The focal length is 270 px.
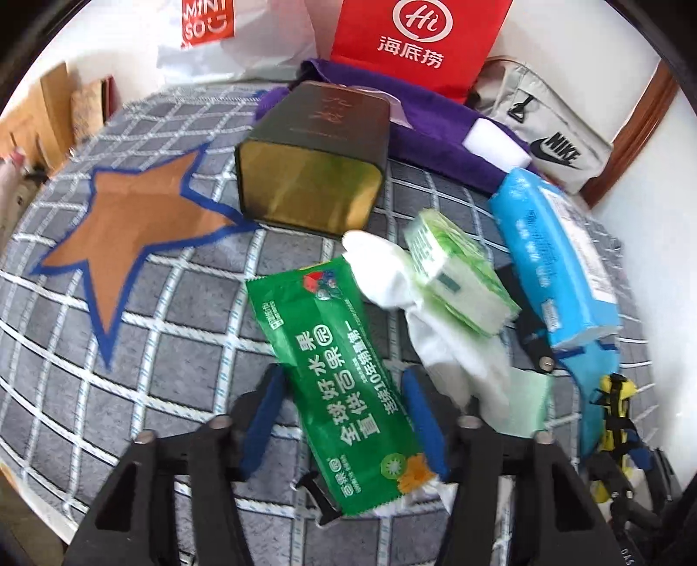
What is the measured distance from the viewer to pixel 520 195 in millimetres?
182

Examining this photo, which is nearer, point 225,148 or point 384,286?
point 384,286

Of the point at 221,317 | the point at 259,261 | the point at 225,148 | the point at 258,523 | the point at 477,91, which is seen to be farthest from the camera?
the point at 477,91

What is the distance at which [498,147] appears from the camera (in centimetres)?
24.2

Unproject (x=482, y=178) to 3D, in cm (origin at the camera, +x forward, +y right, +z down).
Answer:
(21.8, 13.6, -12.2)

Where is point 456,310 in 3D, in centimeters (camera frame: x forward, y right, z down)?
(11.2, 5.0, 0.3)

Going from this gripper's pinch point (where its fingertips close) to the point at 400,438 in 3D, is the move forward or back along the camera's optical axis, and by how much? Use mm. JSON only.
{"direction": "back", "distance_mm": 31}

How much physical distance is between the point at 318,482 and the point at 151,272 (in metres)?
0.144

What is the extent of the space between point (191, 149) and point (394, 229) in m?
0.189

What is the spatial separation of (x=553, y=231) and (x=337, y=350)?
182mm

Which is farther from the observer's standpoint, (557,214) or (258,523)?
(557,214)

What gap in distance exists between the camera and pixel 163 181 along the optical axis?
158mm

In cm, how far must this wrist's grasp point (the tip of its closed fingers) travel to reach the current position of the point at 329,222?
8.7

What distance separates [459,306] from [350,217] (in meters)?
0.080

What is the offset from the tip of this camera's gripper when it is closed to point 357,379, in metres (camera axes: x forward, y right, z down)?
(-0.023, 0.006, -0.003)

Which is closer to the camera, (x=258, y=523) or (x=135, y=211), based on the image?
(x=258, y=523)

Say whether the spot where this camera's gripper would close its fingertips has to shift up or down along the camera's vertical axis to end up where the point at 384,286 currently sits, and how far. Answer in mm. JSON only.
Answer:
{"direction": "up", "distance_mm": 42}

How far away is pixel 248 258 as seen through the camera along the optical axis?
0.146 meters

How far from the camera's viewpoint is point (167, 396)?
0.102 m

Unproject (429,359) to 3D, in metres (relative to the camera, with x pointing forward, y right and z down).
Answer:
(0.128, 0.043, 0.028)

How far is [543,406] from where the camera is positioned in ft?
0.432

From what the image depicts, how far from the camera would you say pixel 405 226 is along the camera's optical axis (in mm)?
185

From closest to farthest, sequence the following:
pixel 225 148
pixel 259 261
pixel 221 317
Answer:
1. pixel 221 317
2. pixel 259 261
3. pixel 225 148

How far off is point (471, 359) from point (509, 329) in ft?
0.260

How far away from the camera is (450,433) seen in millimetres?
70

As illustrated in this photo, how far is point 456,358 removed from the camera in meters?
0.117

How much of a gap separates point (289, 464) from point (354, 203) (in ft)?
0.446
